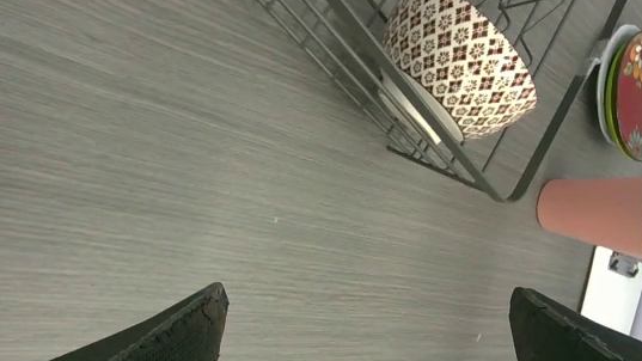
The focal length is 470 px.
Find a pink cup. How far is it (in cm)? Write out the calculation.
Pixel: (625, 215)
Edge pixels: (609, 179), (609, 248)
Size in the image = 248 − 179 = 69 px
True size ≈ 7.0 cm
Distance from the camera = focal length × true size / size in the image = 470 × 7.0 / 69 = 47.7 cm
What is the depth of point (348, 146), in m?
0.359
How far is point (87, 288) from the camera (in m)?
0.261
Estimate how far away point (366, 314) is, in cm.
40.1
